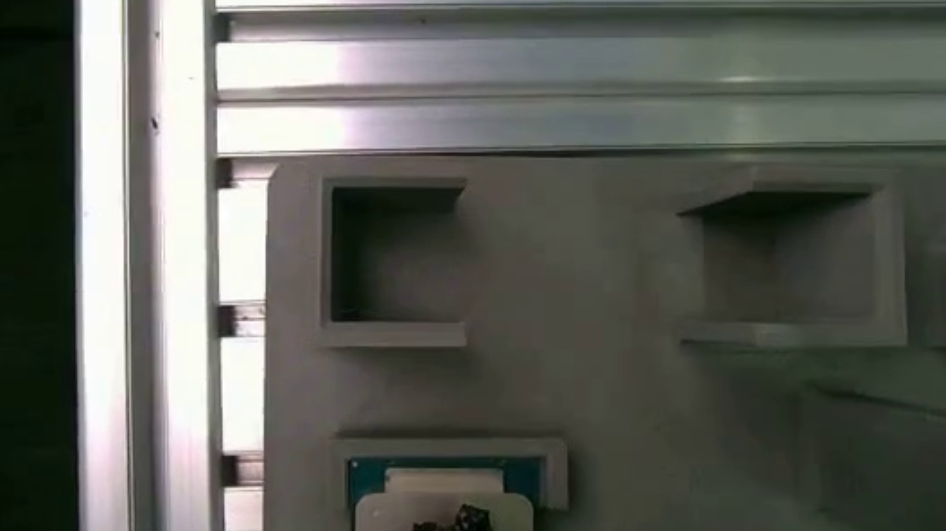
> Planning a pinch grasp on the grey fixture block seen at column 799, row 244: how wide is it? Use inches. Answer in JSON.
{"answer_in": 1.9}
> What's the camera's distance to the grey fixture block seen at column 799, row 244? Use inches. Answer in JSON.
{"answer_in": 7.0}
